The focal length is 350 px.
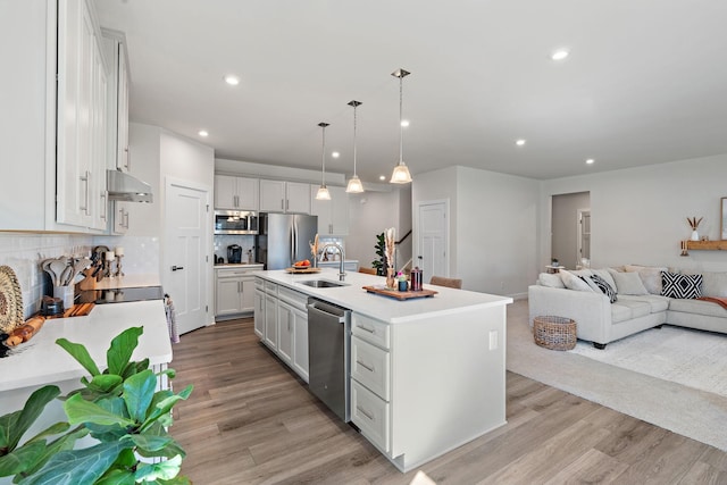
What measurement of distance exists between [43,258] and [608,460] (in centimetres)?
348

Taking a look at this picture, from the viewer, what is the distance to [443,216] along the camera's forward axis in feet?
21.3

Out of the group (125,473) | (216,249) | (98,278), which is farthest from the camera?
(216,249)

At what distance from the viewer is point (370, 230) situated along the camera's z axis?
9273 mm

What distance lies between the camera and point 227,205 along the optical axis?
560cm

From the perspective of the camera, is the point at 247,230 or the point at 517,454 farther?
the point at 247,230

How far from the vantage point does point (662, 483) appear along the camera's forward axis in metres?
1.87

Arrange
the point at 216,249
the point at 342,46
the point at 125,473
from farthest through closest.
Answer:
the point at 216,249
the point at 342,46
the point at 125,473

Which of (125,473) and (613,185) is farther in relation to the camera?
(613,185)

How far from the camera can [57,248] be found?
7.32ft

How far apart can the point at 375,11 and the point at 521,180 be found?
6191mm

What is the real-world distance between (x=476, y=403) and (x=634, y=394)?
5.35 feet

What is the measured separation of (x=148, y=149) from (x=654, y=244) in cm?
791

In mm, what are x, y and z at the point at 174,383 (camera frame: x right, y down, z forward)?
(-1690, 1259, 3104)

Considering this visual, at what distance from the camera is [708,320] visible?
4.53 meters

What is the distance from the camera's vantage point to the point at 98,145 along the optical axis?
1752mm

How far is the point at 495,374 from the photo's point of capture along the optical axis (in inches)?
93.9

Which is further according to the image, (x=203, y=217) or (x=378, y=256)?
(x=378, y=256)

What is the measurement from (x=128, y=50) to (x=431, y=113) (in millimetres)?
2639

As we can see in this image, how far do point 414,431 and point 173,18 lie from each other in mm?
2850

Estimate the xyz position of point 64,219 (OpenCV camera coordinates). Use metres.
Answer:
(-0.99, -0.07, 1.15)

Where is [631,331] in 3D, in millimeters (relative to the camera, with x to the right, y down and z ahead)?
(3340, 1106, 4336)

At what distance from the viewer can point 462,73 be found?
2.75m
